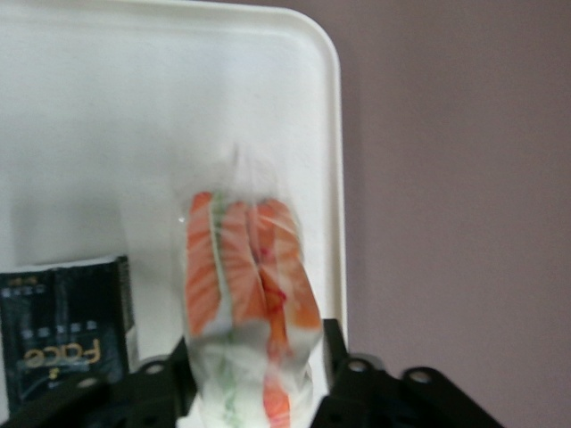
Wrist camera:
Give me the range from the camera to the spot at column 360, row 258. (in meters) 0.227 m
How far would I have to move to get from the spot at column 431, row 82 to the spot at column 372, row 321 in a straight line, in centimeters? 16.9 cm
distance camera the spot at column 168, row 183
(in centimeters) 20.1 cm
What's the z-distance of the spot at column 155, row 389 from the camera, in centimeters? 9.5 cm
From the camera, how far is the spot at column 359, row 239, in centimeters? 22.7 cm
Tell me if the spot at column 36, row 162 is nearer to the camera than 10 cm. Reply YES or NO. NO
